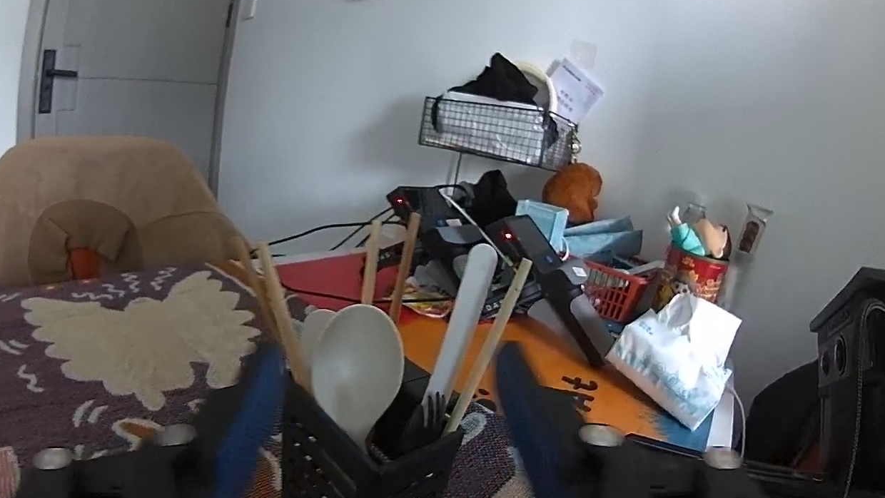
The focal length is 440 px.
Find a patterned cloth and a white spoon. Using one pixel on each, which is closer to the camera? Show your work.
Patterned cloth: pixel (26, 381), depth ~ 26.4 cm
White spoon: pixel (357, 374), depth ~ 16.7 cm
Compare the depths: 16.7 < 26.4
Answer: white spoon
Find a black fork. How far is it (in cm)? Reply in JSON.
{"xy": [430, 417], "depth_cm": 15.6}
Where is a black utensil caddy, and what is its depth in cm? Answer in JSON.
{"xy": [365, 488], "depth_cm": 13.9}
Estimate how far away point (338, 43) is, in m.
1.161
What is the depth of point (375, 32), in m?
1.058
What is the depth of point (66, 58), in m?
1.165
